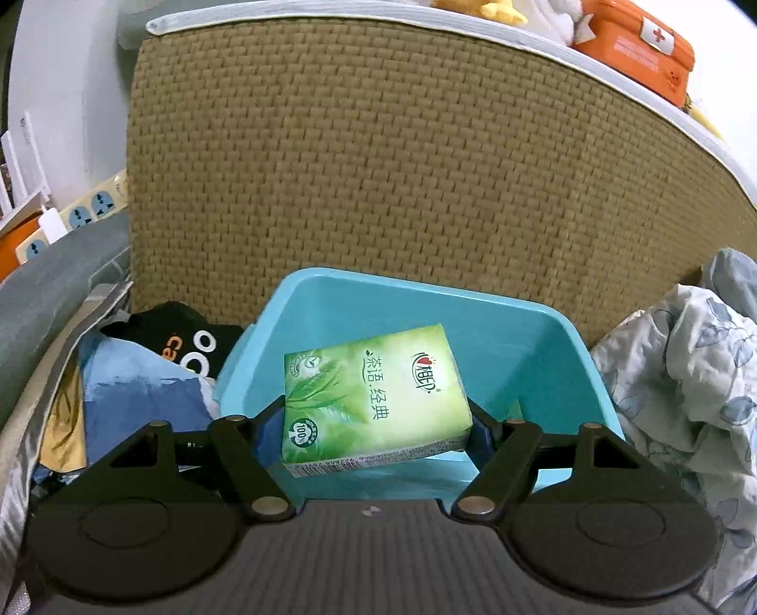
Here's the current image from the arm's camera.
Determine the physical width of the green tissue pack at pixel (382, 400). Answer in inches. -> Around 2.6 in across.
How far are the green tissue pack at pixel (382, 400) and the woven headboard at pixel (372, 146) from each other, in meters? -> Roughly 0.288 m.
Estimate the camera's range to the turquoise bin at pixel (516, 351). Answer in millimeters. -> Its depth is about 322 mm.
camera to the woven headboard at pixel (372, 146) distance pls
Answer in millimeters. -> Close to 330 mm.
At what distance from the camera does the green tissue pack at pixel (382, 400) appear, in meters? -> Roughly 0.126 m from the viewpoint.
